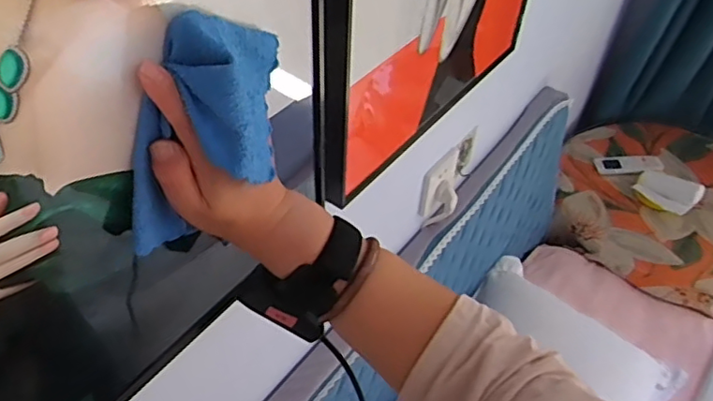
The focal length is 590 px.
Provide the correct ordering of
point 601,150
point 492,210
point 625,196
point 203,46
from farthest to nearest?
point 601,150, point 625,196, point 492,210, point 203,46

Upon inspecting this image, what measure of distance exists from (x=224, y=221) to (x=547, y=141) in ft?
2.972

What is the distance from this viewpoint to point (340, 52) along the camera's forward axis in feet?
1.578

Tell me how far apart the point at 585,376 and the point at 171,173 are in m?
1.072

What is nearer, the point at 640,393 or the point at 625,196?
the point at 640,393

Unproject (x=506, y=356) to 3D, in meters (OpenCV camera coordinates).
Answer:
(0.099, 0.104, 0.396)

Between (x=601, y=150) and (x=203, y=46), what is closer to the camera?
(x=203, y=46)

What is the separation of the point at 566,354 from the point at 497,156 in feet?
1.402

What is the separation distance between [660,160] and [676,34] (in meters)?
0.313

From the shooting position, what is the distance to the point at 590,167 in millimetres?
1511

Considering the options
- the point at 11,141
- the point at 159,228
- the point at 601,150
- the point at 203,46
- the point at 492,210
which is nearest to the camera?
the point at 11,141

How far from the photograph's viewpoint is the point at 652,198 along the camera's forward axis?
141.6cm

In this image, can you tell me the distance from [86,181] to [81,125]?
0.038 meters

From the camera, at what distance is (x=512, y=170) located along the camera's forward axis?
108.8cm

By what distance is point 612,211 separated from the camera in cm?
144.0

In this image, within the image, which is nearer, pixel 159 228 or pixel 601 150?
pixel 159 228

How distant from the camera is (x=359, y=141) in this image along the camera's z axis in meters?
1.587

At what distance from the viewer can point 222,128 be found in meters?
0.334

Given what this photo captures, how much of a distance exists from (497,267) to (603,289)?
289 millimetres

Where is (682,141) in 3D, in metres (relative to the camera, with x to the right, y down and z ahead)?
(0.851, -0.155, 1.572)

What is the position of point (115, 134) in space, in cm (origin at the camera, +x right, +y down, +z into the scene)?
(-13.5, -3.7, 33.0)

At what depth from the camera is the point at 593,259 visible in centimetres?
133.3

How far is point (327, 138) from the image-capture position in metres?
0.538
